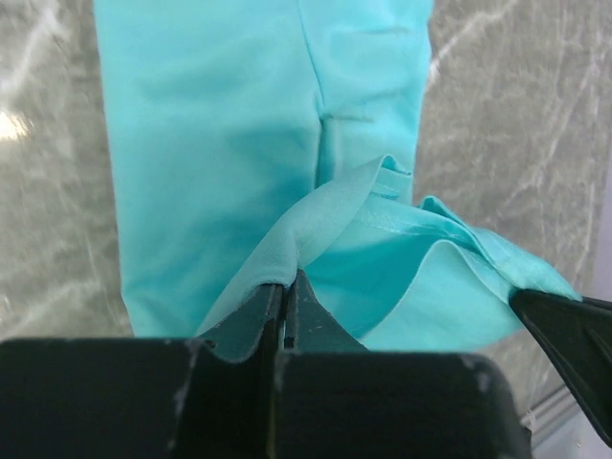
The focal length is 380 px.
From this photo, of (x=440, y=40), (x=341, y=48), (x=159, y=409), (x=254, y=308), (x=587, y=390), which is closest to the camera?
(x=159, y=409)

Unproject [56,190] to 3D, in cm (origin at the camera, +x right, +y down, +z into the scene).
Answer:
(-12.5, -2.1, 18.6)

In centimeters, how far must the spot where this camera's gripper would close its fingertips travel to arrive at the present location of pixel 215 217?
9.1

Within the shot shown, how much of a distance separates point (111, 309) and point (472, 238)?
0.199m

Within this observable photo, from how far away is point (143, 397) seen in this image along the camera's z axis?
0.101 ft

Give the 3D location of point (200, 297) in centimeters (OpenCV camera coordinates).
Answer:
(-6.3, 4.0, 22.5)

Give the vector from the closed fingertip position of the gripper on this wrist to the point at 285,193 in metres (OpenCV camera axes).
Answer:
(-0.006, -0.042, 0.091)

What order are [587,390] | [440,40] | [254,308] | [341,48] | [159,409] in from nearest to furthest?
[159,409] → [254,308] → [587,390] → [341,48] → [440,40]

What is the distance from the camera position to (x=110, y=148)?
7.54 inches

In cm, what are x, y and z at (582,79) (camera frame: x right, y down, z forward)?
(32.8, -17.9, 43.6)

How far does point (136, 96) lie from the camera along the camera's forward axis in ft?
0.623

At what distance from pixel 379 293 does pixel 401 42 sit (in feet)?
0.563

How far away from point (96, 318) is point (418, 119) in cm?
26.1

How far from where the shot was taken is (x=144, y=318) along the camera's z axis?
8.44 inches

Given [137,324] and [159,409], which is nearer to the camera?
[159,409]

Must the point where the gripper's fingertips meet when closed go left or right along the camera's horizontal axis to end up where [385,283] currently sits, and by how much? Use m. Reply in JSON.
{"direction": "right", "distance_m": 0.049}

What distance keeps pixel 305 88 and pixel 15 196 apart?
164 mm

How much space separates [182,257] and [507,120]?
34.0 centimetres

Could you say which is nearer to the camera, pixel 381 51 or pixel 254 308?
pixel 254 308

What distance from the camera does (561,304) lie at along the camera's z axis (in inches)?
7.49

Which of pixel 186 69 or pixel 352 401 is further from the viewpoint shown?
pixel 186 69

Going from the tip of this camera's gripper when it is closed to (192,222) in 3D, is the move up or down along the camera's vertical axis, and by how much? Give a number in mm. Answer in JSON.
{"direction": "up", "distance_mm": 23}

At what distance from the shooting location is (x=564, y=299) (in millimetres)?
192

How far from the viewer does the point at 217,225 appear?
8.84 inches

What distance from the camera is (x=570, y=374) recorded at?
0.190 metres

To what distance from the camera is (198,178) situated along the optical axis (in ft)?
0.703

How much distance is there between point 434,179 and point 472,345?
0.508 feet
